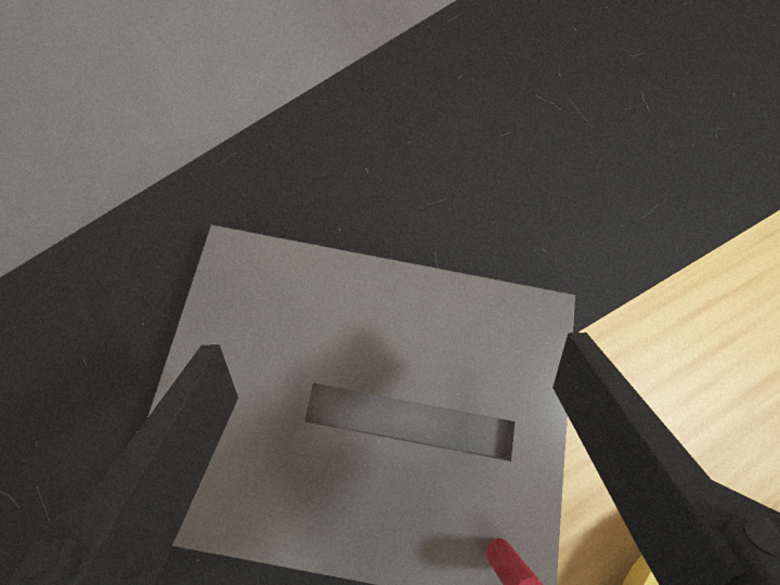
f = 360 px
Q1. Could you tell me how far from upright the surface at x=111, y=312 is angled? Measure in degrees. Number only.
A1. 90

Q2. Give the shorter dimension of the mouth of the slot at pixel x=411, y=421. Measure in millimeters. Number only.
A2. 16

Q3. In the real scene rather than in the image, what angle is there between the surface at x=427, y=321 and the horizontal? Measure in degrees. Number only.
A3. 0

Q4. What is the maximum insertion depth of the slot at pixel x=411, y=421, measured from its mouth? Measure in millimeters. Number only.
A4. 6

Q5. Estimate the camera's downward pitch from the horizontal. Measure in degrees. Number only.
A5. 76

